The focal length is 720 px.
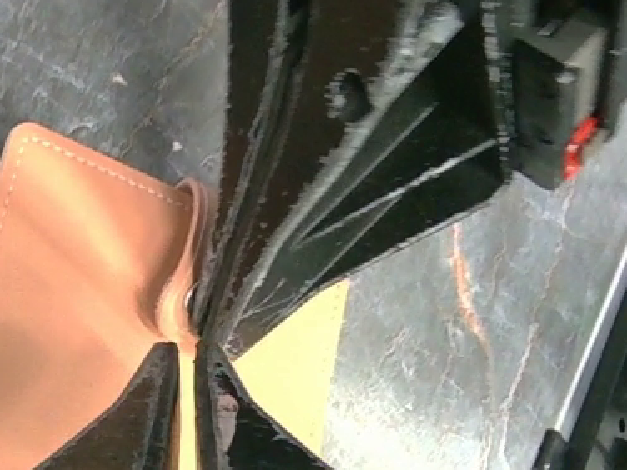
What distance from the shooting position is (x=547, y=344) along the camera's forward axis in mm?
317

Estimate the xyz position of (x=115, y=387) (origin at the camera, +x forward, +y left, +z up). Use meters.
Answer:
(0.161, 0.046, -0.035)

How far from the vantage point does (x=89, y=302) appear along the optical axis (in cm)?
15.8

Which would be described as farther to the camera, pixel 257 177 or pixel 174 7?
pixel 174 7

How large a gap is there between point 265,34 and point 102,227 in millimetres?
60

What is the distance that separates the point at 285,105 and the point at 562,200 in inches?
9.17

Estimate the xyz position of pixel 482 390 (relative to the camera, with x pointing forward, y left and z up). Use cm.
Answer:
(28.2, -6.2, -5.9)

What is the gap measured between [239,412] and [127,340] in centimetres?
7.2

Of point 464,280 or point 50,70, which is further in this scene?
point 464,280

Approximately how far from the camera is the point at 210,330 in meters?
0.168

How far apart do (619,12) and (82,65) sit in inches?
4.79

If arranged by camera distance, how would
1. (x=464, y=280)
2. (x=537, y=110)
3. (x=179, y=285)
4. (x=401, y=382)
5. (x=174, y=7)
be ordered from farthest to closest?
(x=464, y=280), (x=401, y=382), (x=174, y=7), (x=179, y=285), (x=537, y=110)

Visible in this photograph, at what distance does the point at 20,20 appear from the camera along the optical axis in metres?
0.172

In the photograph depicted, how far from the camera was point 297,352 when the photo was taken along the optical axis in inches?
7.73

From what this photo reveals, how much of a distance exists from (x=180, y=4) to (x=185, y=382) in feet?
0.358

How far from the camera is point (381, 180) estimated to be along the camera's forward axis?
0.520ft

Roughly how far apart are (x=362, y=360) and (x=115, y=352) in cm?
9.9

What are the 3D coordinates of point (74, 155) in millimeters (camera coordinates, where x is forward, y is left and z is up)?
(157, 54, 18)

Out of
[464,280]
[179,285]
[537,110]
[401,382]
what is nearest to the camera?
[537,110]

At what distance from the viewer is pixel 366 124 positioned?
0.127 metres

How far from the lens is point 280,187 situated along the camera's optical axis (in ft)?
0.469

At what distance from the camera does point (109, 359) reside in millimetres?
161

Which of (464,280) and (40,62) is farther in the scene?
(464,280)
